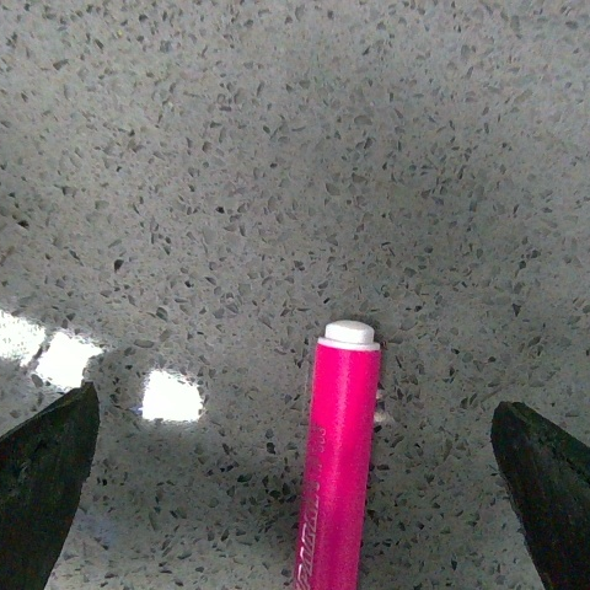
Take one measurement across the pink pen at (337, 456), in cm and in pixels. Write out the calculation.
Actual size ≈ 1.4 cm
Edge pixels: (307, 453), (369, 460)
Size in the image = √((369 − 307)² + (460 − 453)²) = 62 px
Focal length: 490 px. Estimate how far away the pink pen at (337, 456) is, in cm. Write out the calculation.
Depth = focal length × actual size / size in the image = 490 × 1.4 / 62 = 11.1 cm
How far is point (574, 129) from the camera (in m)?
0.12
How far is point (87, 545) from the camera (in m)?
0.11
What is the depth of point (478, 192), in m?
0.12
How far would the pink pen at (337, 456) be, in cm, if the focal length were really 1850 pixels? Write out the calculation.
Depth = focal length × actual size / size in the image = 1850 × 1.4 / 62 = 41.8 cm
